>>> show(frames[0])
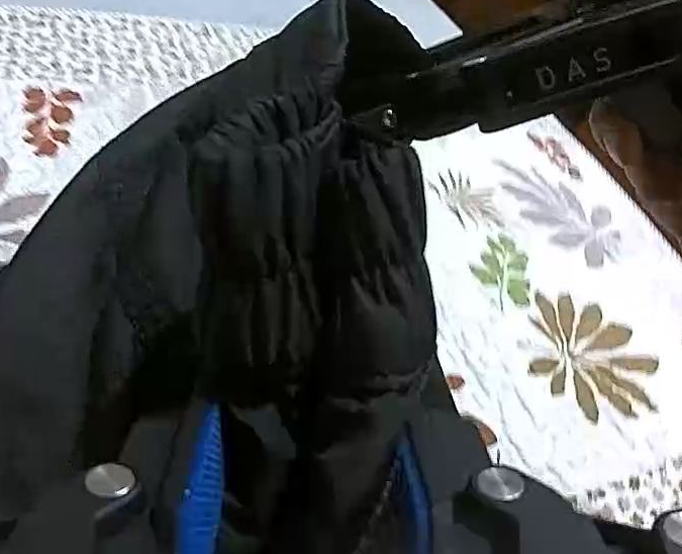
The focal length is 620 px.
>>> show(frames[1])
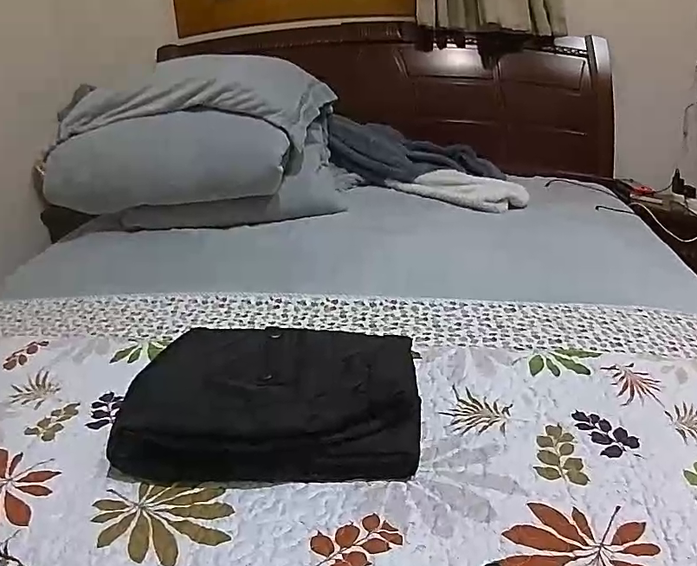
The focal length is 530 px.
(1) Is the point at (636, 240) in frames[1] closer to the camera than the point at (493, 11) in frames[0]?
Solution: Yes
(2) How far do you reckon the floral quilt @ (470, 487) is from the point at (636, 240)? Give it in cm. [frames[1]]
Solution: 109.2 cm
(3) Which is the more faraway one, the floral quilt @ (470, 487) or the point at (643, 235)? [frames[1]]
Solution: The point at (643, 235)
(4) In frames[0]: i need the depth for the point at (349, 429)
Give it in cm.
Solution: 10.8 cm
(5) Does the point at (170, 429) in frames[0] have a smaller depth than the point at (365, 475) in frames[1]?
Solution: Yes
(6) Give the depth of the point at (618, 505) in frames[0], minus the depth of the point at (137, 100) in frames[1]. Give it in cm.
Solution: -94.4 cm
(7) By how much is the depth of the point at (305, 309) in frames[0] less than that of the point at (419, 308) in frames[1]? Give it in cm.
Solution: 77.7 cm
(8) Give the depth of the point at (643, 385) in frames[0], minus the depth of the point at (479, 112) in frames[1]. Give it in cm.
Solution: -146.9 cm
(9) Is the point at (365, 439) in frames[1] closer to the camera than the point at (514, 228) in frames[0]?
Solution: Yes
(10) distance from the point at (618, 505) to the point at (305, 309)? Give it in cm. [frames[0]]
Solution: 38.7 cm
